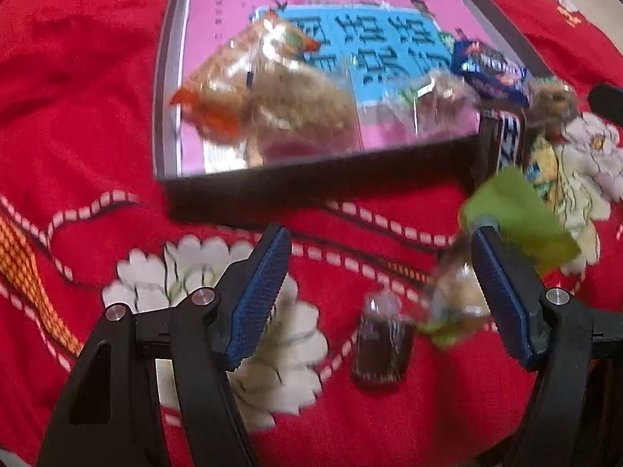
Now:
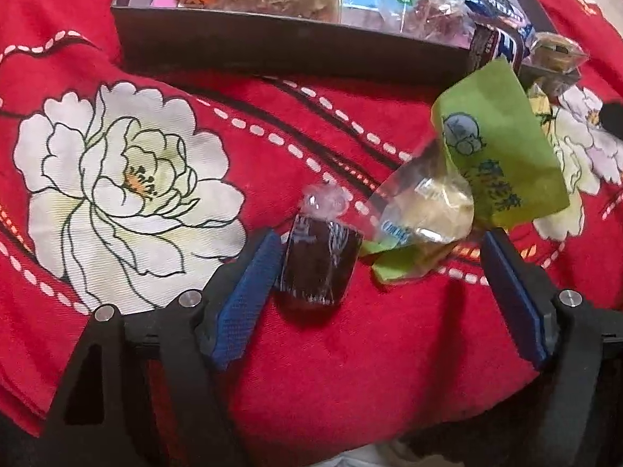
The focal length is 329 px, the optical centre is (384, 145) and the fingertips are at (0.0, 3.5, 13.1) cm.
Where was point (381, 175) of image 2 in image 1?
[424, 265]
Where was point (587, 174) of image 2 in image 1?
[597, 202]
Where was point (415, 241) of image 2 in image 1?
[462, 317]
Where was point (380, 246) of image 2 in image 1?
[434, 326]
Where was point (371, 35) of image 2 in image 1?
[395, 152]
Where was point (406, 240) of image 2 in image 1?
[455, 318]
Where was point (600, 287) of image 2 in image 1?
[618, 302]
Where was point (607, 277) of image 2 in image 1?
out of view
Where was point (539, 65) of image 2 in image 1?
[540, 117]
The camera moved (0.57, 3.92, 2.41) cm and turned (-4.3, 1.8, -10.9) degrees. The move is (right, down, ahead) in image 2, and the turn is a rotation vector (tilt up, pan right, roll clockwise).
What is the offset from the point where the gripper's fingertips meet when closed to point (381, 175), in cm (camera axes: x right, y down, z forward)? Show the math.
Same point in image 1: (424, 265)
Lens distortion: too large to triangulate
Estimated depth: about 14.7 cm
Right of the camera = (x - centre x) * depth / focal length = (381 - 384) * 14.7 / 329 = -0.1 cm
Down from the camera = (y - centre y) * depth / focal length = (175 - 145) * 14.7 / 329 = 1.3 cm
Offset = (right, down, depth) - fingertips = (-0.1, 1.3, 14.7) - (0.0, 3.5, 13.1) = (-0.1, -2.2, 1.6) cm
Would the fingertips close on that exact spot? no
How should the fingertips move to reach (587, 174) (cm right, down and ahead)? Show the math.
Same point in image 1: (597, 202)
Lens distortion: too large to triangulate
Estimated depth: about 21.1 cm
Right of the camera: about 15.1 cm
Down from the camera: about 2.2 cm
Offset = (right, down, depth) - fingertips = (15.1, 2.2, 21.1) - (0.0, 3.5, 13.1) = (15.1, -1.3, 8.0) cm
Would the fingertips close on that exact spot? no
